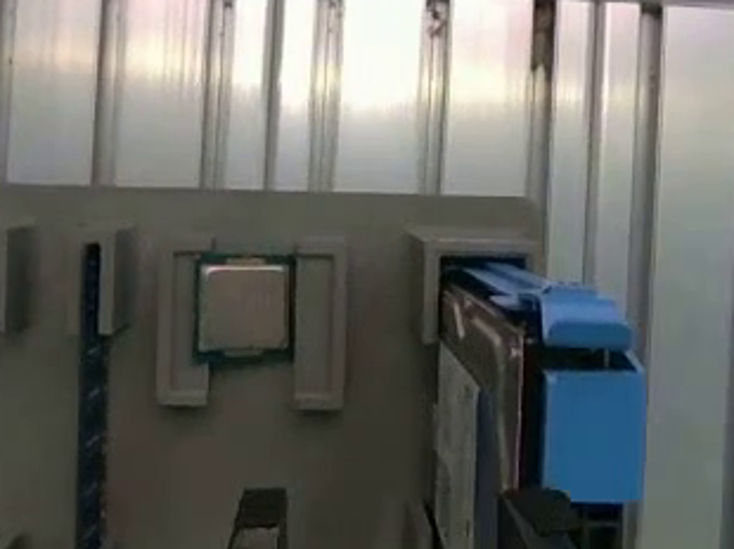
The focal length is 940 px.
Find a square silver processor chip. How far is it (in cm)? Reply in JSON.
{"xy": [240, 294], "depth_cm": 32.7}
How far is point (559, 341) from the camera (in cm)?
18.6
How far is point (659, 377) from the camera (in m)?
0.35
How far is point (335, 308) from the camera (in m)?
0.33
